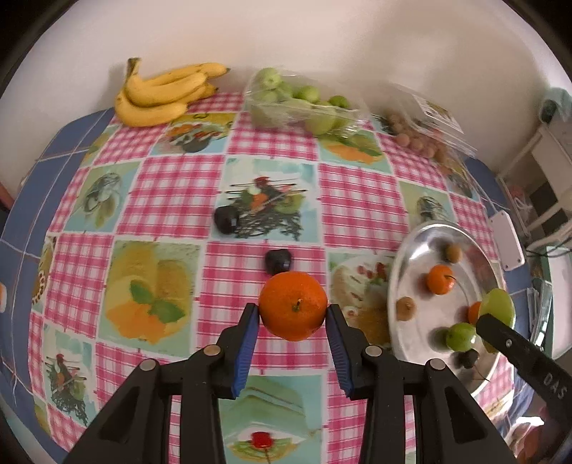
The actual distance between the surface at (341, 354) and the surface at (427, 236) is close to 22.6 cm.
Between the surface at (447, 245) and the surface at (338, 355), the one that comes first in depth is the surface at (338, 355).
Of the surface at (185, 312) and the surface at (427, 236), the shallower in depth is the surface at (185, 312).
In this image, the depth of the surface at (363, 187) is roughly 27.7 cm.
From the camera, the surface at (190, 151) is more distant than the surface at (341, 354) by 17.7 cm.
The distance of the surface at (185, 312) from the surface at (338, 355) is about 15.6 cm.
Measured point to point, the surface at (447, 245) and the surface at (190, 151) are 38.4 cm apart.
